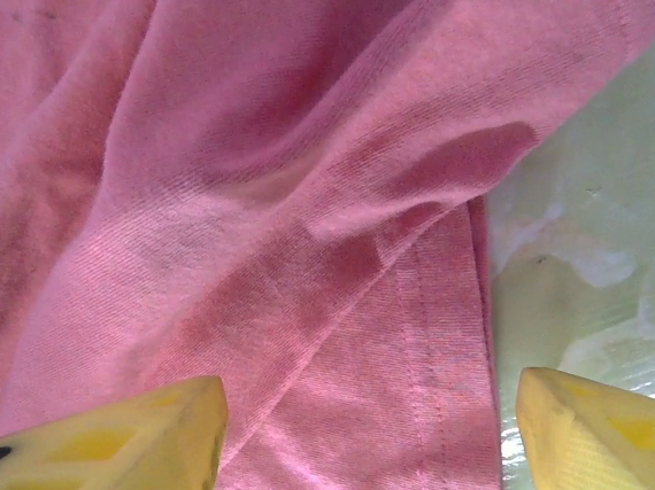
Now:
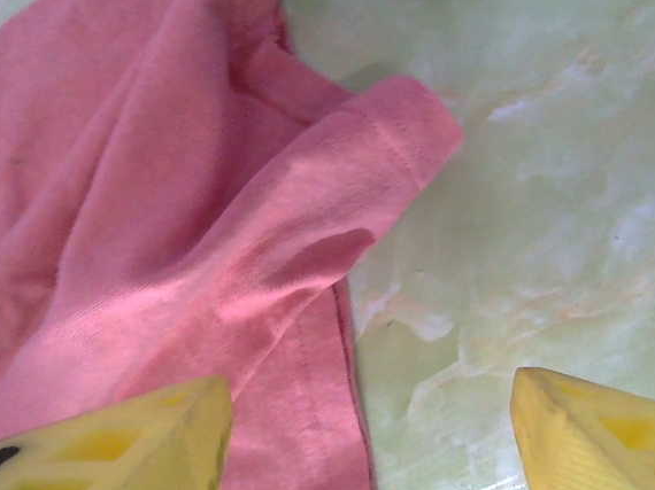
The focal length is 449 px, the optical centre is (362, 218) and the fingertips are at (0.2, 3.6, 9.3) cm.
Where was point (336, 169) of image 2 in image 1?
[516, 18]
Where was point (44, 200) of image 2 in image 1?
[82, 64]
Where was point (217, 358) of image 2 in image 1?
[304, 286]
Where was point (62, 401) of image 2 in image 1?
[114, 328]
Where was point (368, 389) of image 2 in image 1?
[504, 342]
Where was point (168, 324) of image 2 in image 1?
[246, 237]
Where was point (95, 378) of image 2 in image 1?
[155, 301]
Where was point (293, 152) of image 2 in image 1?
out of view
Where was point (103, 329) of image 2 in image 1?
[167, 237]
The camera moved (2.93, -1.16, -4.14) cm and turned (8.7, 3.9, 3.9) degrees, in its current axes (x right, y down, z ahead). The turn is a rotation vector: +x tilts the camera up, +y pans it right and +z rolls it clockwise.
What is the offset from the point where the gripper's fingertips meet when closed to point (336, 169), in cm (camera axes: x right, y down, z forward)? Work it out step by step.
Same point in image 1: (516, 18)
Lens distortion: small
With the camera's turn undone = (516, 18) rotated by (-8.7, -3.9, -3.9) degrees = (465, 90)
Shift in x = 465 - 336 = 129 px
Pixels from centre = 465 - 362 = 103 px
Depth = (focal length × move right - pixels from centre × move ahead) / shift = (449 × 2.93 - 103 × (-4.14)) / 129 = (1315.57 - (-426.42)) / 129 = 1741.99 / 129 = 13.5 cm
Right of the camera = (x - centre x) × depth / focal length = (336 - 362) × 13.5 / 449 = -0.8 cm
Down from the camera = (y - centre y) × depth / focal length = (169 - 218) × 13.5 / 449 = -1.5 cm
From the fingertips = (right, down, depth) - fingertips = (-0.8, -1.5, 13.5) - (0.2, 3.6, 9.3) = (-1.0, -5.1, 4.2) cm
Between the fingers? no
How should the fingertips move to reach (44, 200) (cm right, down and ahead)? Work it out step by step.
Same point in image 1: (82, 64)
Lens distortion: small
With the camera's turn undone = (82, 64) rotated by (-8.7, -3.9, -3.9) degrees = (41, 152)
Shift in y = 152 - 200 = -48 px
Pixels from centre = 152 - 218 = -66 px
Depth = (focal length × move down - pixels from centre × move ahead) / shift = (449 × (-1.16) - (-66) × (-4.14)) / (-48) = (-520.84 - 273.24) / (-48) = -794.08 / (-48) = 16.5 cm
Right of the camera ≈ -11.9 cm
Down from the camera ≈ -0.7 cm
From the fingertips = (right, down, depth) - fingertips = (-11.9, -0.7, 16.5) - (0.2, 3.6, 9.3) = (-12.1, -4.3, 7.2) cm
Between the fingers? no
